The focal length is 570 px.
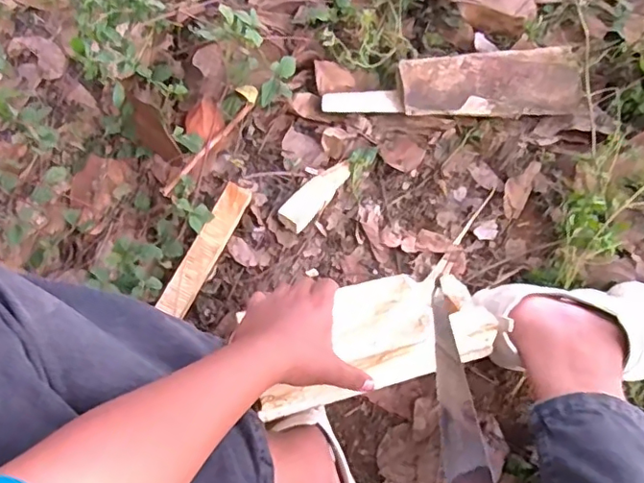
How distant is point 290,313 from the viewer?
1.753ft

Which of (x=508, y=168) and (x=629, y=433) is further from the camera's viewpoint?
(x=508, y=168)

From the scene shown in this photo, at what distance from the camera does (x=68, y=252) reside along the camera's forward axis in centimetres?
70.3

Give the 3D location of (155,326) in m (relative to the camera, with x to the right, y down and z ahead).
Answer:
(-0.152, 0.077, 0.507)

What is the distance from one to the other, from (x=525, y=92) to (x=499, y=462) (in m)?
0.467

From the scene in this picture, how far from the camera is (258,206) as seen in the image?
2.428ft

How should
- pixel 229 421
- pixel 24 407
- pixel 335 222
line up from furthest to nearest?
pixel 335 222, pixel 229 421, pixel 24 407

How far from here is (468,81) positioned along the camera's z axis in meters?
0.766

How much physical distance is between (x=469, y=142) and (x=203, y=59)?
0.383 m

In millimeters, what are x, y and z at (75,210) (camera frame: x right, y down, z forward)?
(-321, -40, 716)

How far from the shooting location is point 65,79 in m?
0.775

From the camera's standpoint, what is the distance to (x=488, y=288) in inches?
27.65

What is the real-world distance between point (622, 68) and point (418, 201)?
0.317 metres

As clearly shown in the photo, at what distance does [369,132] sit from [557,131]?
0.816 ft

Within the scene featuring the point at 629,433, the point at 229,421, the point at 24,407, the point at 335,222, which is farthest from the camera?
the point at 335,222

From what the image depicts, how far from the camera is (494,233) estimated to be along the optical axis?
29.52 inches

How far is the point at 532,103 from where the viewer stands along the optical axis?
77.5 centimetres

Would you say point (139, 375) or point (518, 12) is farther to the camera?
point (518, 12)

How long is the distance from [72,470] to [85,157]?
53.3 cm

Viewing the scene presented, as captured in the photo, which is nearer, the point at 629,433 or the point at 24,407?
the point at 24,407

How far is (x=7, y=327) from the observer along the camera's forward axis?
1.168 ft

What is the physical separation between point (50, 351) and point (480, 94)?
61.9 cm

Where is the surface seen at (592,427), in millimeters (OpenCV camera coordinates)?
(243, 168, 530)
